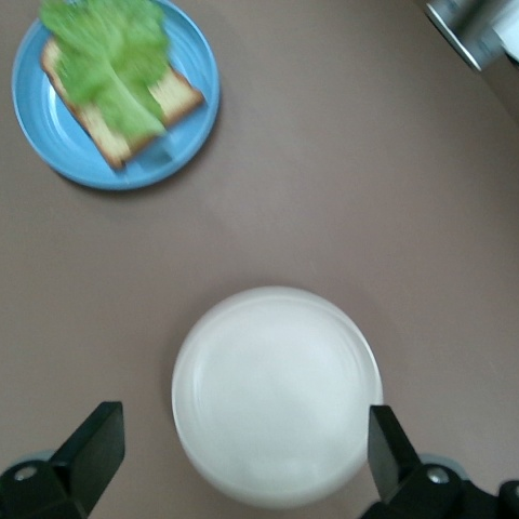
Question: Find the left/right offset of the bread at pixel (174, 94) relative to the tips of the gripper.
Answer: 8.7 centimeters to the left

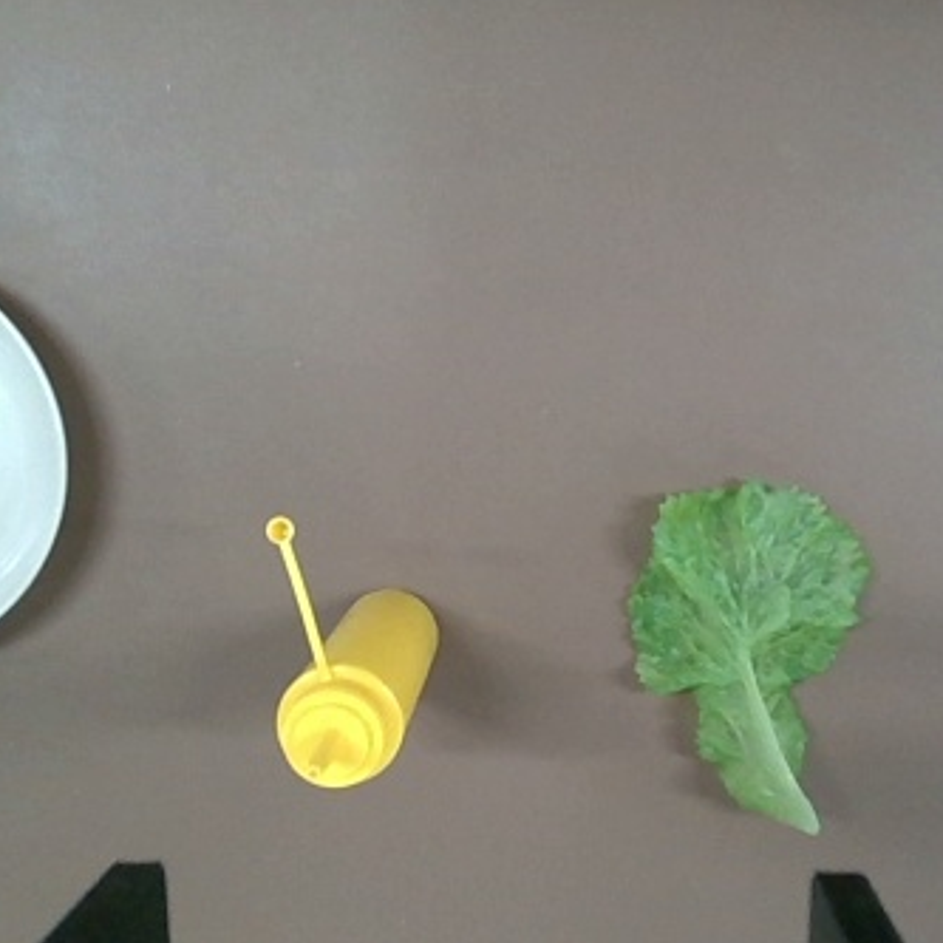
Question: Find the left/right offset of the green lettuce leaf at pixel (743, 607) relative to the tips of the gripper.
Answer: 9.7 centimeters to the right

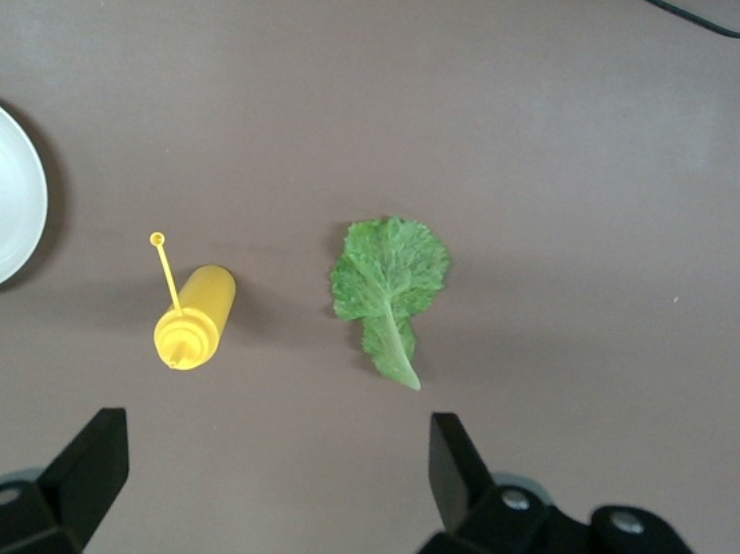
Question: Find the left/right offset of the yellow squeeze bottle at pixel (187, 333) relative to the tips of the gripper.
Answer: 8.0 centimeters to the left

